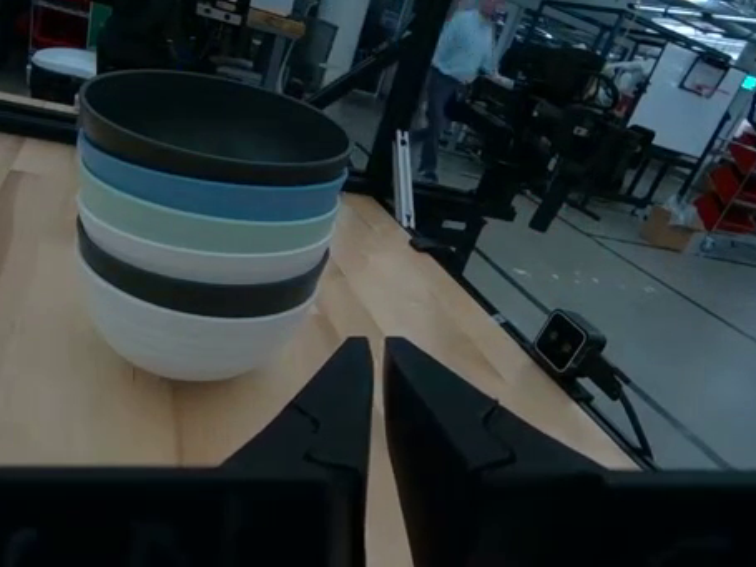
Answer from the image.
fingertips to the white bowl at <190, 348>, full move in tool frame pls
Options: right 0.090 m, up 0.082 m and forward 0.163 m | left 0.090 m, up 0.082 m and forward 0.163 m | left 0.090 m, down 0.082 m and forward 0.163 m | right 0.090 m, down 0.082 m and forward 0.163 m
left 0.090 m, down 0.082 m and forward 0.163 m
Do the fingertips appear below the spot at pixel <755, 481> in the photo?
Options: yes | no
no
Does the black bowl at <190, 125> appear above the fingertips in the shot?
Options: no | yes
yes
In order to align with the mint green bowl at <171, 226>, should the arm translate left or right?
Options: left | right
left
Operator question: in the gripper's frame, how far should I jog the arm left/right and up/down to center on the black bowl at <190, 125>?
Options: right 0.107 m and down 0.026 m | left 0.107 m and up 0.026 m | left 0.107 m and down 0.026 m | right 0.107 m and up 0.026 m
left 0.107 m and up 0.026 m
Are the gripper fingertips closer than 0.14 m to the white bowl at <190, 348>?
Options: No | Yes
No
